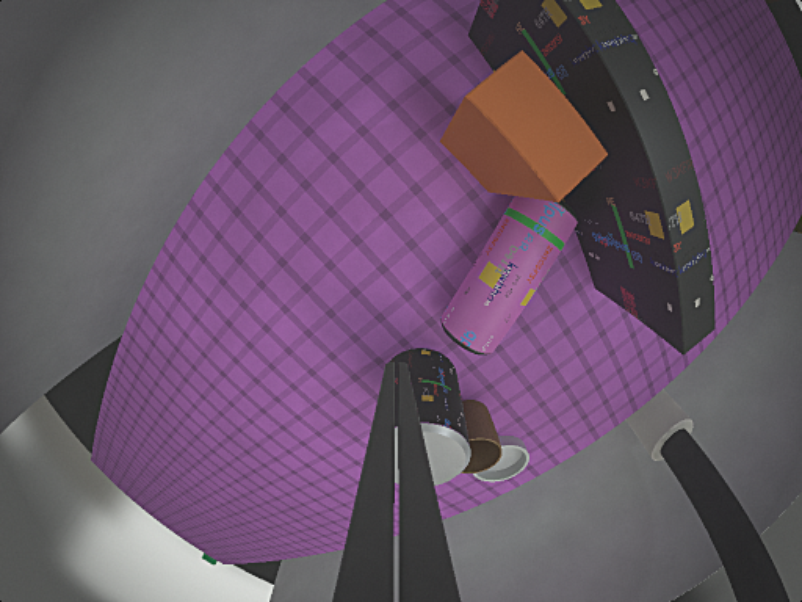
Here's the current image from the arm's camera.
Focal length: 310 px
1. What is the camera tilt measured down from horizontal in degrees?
69
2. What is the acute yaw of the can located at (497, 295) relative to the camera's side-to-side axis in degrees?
62
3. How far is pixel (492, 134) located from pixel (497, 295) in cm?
12.6
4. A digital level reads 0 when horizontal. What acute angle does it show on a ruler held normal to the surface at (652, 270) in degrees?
0
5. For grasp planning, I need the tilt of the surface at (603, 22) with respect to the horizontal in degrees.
0
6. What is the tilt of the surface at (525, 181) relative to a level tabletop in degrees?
90
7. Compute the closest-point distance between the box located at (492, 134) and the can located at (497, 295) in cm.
0.9
